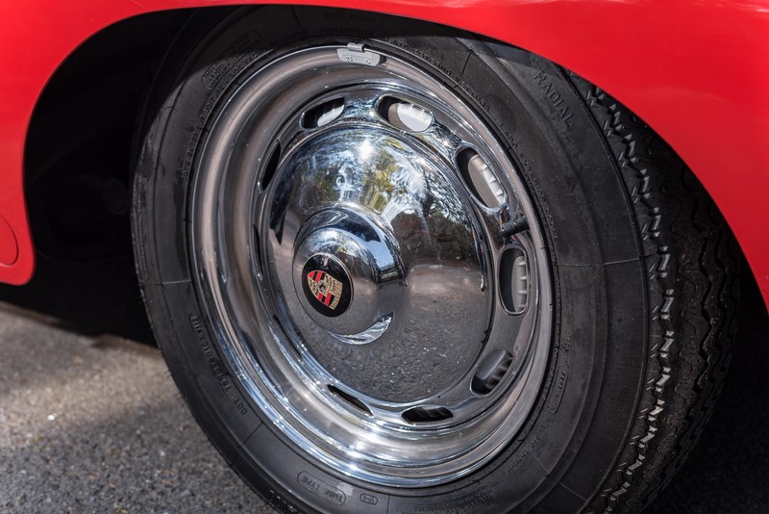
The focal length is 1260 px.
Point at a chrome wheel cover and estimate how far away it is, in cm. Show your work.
Position in the image: (370, 268)
Edge pixels: (285, 56), (458, 475)
Size in pixels = √((458 - 285)² + (475 - 56)²) = 453 px
True size ≈ 41.0 cm
Depth = focal length × true size / size in pixels = 1260 × 41.0 / 453 = 114.0 cm
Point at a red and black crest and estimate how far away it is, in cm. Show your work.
Position in the image: (326, 285)
Edge pixels: (314, 256), (338, 315)
Size in pixels = √((338 - 314)² + (315 - 256)²) = 64 px
True size ≈ 5.7 cm
Depth = focal length × true size / size in pixels = 1260 × 5.7 / 64 = 112.2 cm
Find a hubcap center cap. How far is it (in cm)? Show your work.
Position in the image: (347, 275)
Edge pixels: (328, 209), (368, 342)
Size in pixels = √((368 - 328)² + (342 - 209)²) = 139 px
True size ≈ 12.5 cm
Depth = focal length × true size / size in pixels = 1260 × 12.5 / 139 = 113.3 cm
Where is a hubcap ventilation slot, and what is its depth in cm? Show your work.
Position in the image: (513, 280)
Edge pixels: (513, 247), (514, 313)
Size in pixels = √((514 - 513)² + (313 - 247)²) = 66 px
True size ≈ 5.6 cm
Depth = focal length × true size / size in pixels = 1260 × 5.6 / 66 = 106.9 cm
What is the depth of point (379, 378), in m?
1.183
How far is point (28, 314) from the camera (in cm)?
163.7
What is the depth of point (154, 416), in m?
1.392
